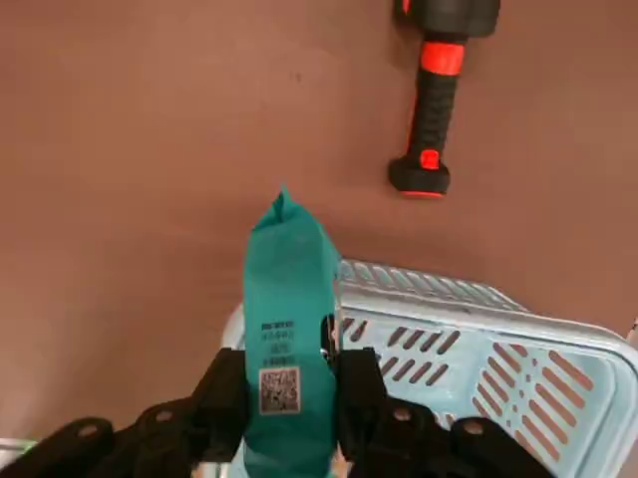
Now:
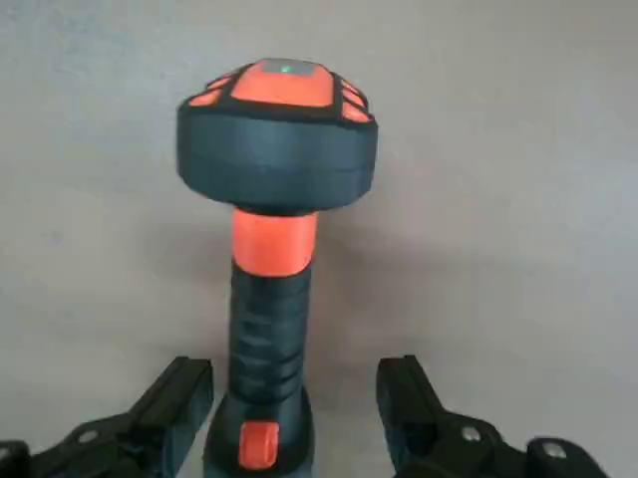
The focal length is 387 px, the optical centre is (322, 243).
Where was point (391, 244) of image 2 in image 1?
[475, 81]
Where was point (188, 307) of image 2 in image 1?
[363, 117]
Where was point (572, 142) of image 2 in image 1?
[582, 19]
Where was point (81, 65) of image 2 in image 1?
out of view
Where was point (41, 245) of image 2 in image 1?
[287, 79]
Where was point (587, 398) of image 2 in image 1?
[577, 177]
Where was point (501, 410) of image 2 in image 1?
[529, 183]
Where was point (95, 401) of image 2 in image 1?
[309, 173]
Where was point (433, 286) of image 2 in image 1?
[496, 107]
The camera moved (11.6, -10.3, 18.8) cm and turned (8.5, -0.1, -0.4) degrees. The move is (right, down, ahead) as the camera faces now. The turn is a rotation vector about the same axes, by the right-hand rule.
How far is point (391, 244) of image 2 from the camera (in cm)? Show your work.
Match in image 1: (475, 81)
Lens distortion: small
With the camera's turn undone = (475, 81) rotated by (-8.5, 0.1, 0.4) degrees = (469, 146)
Parallax in y = 146 - 244 = -98 px
Pixels from centre = 146 - 243 = -97 px
Depth = (focal length × move down - pixels from centre × move ahead) / parallax = (387 × (-10.3) - (-97) × 18.8) / (-98) = (-3986.1 - (-1823.6)) / (-98) = -2162.5 / (-98) = 22.1 cm
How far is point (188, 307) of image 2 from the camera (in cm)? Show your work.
Match in image 1: (363, 117)
Lens distortion: small
With the camera's turn undone = (363, 117) rotated by (-8.5, 0.1, 0.4) degrees = (363, 178)
Parallax in x = 363 - 188 = 175 px
Pixels from centre = 363 - 322 = 41 px
Depth = (focal length × move right - pixels from centre × move ahead) / parallax = (387 × 11.6 - 41 × 18.8) / 175 = (4489.2 - 770.8) / 175 = 3718.4 / 175 = 21.2 cm
